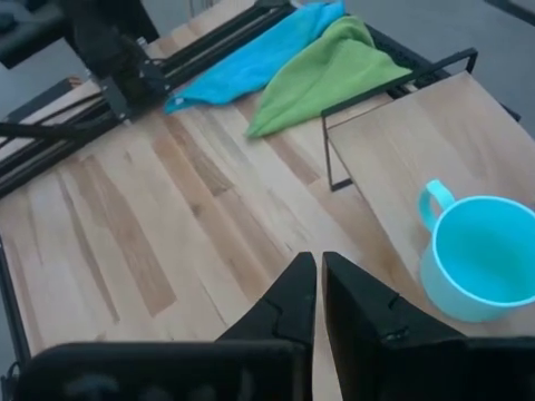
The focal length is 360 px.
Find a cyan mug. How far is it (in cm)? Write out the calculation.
Position in the image: (487, 258)
Edges: (468, 321), (500, 197)
Size in pixels = √((500 - 468)² + (321 - 197)²) = 128 px
Physical size ≈ 10.4 cm
Depth = focal length · physical size / size in pixels = 360 · 10.4 / 128 = 29.2 cm
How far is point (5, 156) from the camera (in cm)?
74.9
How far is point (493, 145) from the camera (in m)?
0.404
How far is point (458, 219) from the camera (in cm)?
30.1
